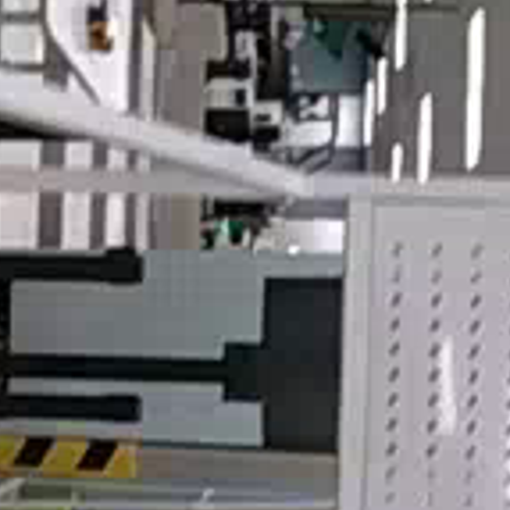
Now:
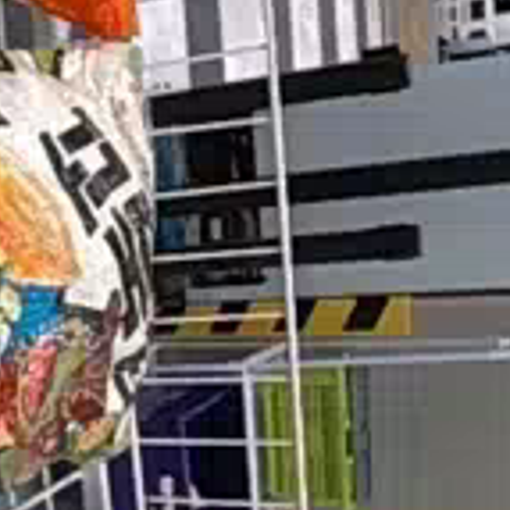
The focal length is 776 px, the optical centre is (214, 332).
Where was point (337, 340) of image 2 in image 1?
[68, 479]
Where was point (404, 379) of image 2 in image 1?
out of view
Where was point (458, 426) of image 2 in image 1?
out of view
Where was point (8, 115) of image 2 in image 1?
out of view
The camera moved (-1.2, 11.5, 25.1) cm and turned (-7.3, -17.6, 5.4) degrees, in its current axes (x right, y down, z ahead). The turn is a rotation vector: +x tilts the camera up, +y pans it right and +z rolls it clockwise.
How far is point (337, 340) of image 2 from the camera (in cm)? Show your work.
In image 1: (68, 479)
Lens distortion: small
With the camera's turn undone = (68, 479) rotated by (7.3, 17.6, -5.4) degrees = (318, 379)
Disparity in y = 379 - 340 = 39 px
Pixels from centre = 379 - 332 = 47 px
Depth = (focal length × move down - pixels from centre × move ahead) / disparity = (776 × 11.5 - 47 × 25.1) / 39 = (8924 - 1179.7) / 39 = 7744.3 / 39 = 198.6 cm
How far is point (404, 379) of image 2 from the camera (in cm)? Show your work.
In image 1: out of view, so can't triangulate
Estimated depth ≈ 201.4 cm
